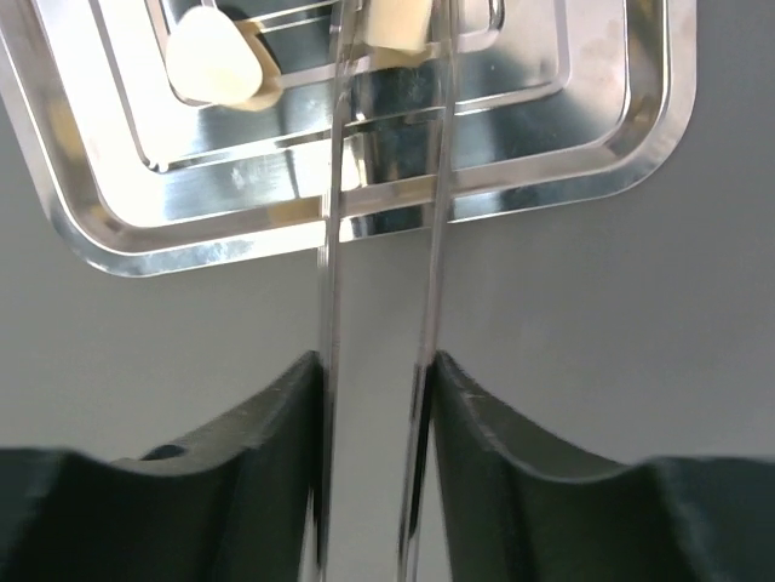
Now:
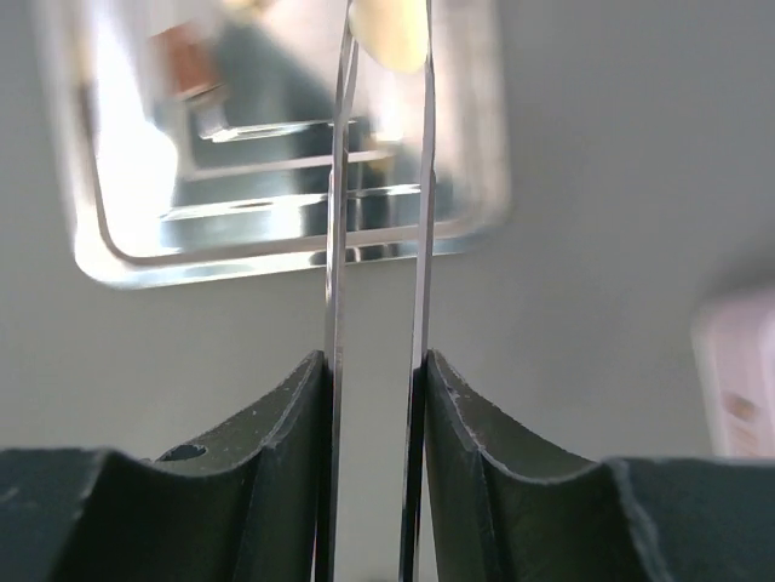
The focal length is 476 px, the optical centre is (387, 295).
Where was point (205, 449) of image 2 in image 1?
on the gripper
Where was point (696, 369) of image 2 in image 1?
out of view
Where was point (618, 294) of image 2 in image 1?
out of view
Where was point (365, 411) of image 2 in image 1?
hidden
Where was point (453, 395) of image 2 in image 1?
on the gripper
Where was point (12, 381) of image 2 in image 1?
[20, 395]
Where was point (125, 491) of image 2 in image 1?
on the gripper
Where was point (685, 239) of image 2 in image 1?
out of view
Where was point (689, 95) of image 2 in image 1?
out of view
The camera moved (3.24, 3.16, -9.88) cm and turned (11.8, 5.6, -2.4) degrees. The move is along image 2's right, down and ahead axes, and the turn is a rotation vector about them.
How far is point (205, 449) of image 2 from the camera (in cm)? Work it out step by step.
Same point in image 1: it moves with the camera, so can't triangulate
Estimated depth ≈ 7.4 cm
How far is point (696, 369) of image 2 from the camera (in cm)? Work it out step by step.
Same point in image 1: out of view, so can't triangulate
Estimated depth ≈ 31.7 cm
